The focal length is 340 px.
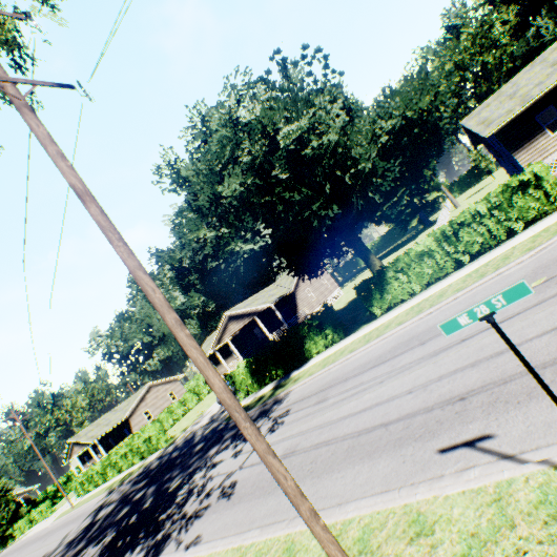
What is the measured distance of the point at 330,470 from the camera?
25.9ft

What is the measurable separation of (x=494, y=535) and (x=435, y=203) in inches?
1812

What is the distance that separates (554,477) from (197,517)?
10.3 m

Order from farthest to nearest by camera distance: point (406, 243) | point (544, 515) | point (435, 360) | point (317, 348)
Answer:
point (406, 243), point (317, 348), point (435, 360), point (544, 515)

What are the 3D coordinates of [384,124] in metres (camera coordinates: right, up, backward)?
(4.75, 6.97, -14.80)

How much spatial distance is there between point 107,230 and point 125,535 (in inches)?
601

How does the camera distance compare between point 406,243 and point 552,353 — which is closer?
point 552,353

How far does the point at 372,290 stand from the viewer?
1764cm

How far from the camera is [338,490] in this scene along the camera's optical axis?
6993 millimetres

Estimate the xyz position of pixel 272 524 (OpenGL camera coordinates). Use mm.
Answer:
(-125, -5336, -7557)

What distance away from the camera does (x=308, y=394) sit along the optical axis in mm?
14484

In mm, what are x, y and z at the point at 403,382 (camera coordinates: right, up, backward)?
(3410, -2808, -9300)

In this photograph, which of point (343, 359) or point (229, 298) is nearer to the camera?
point (343, 359)

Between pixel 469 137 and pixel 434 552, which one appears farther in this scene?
pixel 469 137

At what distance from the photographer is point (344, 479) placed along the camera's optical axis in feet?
23.6

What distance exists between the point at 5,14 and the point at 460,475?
10.8m

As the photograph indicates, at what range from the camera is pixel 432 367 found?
8.87 m

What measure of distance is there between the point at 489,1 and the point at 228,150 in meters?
66.7

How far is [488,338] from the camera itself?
26.8 feet

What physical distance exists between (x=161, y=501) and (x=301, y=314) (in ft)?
75.0

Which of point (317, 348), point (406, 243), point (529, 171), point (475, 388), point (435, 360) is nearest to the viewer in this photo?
point (475, 388)

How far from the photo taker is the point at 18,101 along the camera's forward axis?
5.09 metres

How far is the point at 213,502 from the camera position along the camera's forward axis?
10991 mm
